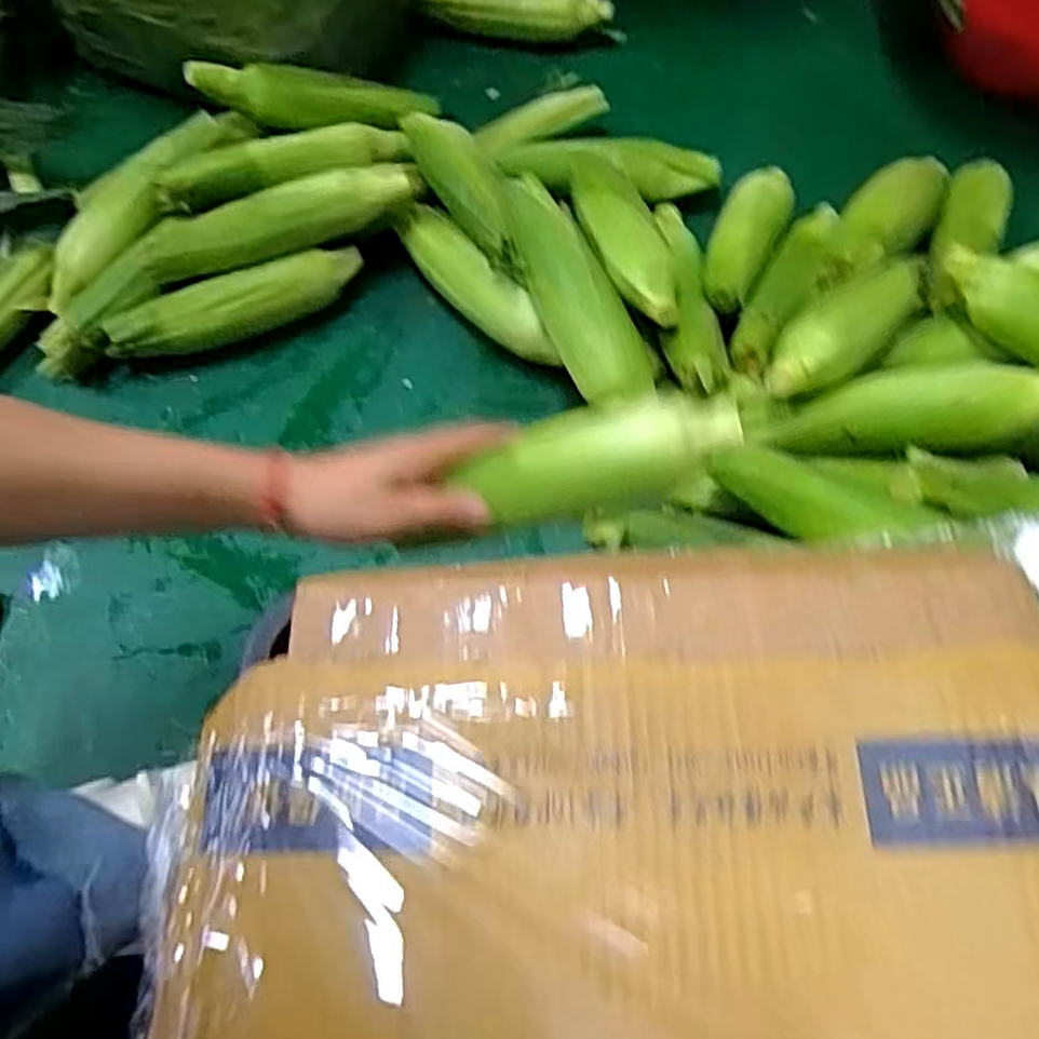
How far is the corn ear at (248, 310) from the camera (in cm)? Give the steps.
Endpoints: (105, 346), (360, 270)
Physical size ≈ 22.8 cm
Apparent size = √((360 − 105)² + (346 − 270)²) = 266 px
Focal length ≈ 830 px
Distance = focal length × physical size / apparent size = 830 × 22.8 / 266 = 71.1 cm
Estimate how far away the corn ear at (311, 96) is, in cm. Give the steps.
Endpoints: (182, 74), (440, 112)
Physical size ≈ 24.0 cm
Apparent size = √((440 − 182)² + (112 − 74)²) = 261 px
Distance = focal length × physical size / apparent size = 830 × 24.0 / 261 = 76.3 cm
